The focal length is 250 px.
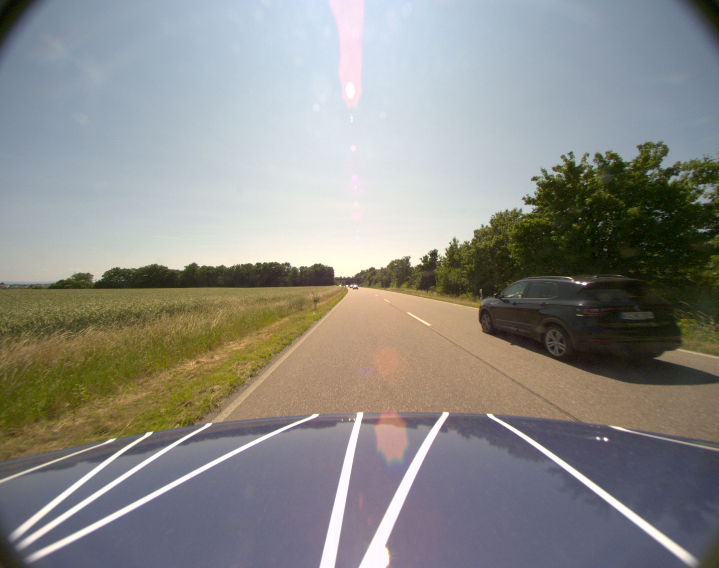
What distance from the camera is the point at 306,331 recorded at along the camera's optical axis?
912 centimetres

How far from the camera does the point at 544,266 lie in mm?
13169

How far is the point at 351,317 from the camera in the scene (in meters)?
12.8

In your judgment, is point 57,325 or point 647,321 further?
point 57,325

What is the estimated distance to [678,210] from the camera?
416 inches

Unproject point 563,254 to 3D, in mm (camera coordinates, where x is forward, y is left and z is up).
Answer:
(11249, -9028, 1448)

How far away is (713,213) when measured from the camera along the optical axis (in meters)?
9.26

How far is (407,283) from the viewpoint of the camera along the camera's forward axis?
53250 millimetres

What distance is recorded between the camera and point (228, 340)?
318 inches

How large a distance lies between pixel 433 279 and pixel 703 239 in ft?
103

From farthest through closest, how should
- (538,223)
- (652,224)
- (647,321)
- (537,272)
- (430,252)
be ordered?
(430,252) > (537,272) > (538,223) > (652,224) > (647,321)

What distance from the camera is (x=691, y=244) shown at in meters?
9.10

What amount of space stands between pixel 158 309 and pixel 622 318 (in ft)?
44.4

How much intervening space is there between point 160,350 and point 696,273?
67.9ft

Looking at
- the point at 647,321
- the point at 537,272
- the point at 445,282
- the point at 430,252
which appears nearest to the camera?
the point at 647,321

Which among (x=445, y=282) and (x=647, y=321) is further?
(x=445, y=282)

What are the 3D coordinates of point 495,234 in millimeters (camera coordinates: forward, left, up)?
(21973, -11665, 4532)

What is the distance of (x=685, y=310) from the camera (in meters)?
2.90

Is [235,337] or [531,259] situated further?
[531,259]

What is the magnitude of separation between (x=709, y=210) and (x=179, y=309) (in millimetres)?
21344

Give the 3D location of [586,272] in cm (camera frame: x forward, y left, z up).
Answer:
(1113, -994, 62)

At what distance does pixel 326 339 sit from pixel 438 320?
5.42m

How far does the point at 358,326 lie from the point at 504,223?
62.5 feet
